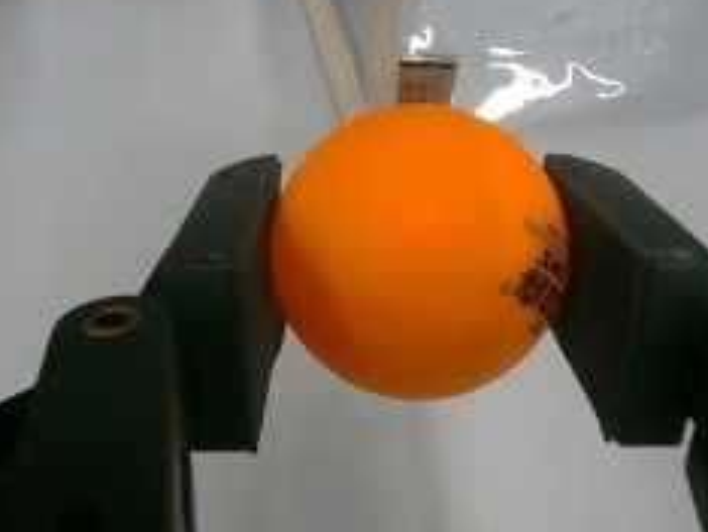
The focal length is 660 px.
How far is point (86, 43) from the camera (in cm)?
27.2
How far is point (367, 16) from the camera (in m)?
0.169
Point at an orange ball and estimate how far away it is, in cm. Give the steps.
Pixel: (416, 225)
Opposite edges: (315, 147), (522, 354)
Apparent span = √((522 - 315)² + (354 - 147)²) = 293 px
True span ≈ 4.2 cm
Distance = focal length × true span / apparent span = 660 × 4.2 / 293 = 9.5 cm
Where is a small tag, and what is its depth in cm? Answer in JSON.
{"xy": [425, 74], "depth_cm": 19.2}
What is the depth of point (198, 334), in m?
0.078
